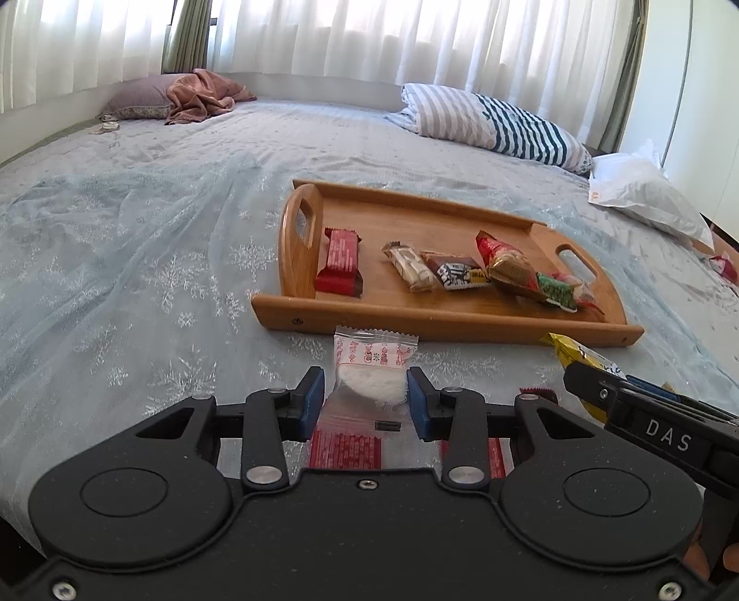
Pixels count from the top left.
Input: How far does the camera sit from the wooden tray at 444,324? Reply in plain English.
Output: The camera is separated from the wooden tray at 444,324 by 9.6 in.
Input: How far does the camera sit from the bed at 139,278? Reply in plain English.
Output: The camera is separated from the bed at 139,278 by 9.4 in.
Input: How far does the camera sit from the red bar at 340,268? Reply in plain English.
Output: The camera is separated from the red bar at 340,268 by 10.9 in.
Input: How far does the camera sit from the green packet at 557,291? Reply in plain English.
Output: The camera is separated from the green packet at 557,291 by 11.9 in.
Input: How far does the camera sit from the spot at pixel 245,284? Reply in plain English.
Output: The camera is separated from the spot at pixel 245,284 by 10.6 in.
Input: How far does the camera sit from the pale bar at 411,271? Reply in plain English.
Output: The camera is separated from the pale bar at 411,271 by 11.5 in.
